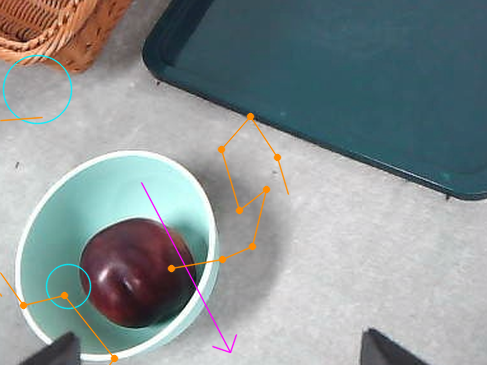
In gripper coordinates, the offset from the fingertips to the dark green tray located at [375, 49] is 10 cm to the right, 4 cm up and 28 cm forward.
